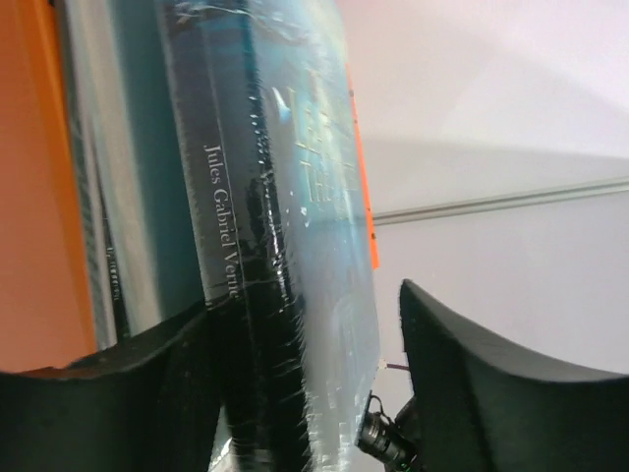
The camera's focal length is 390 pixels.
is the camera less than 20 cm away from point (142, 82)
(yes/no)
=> Yes
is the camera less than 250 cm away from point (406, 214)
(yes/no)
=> Yes
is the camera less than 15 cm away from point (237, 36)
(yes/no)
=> Yes
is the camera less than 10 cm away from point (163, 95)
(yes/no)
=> No
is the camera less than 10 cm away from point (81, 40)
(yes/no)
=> No
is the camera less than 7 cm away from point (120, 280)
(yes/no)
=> No
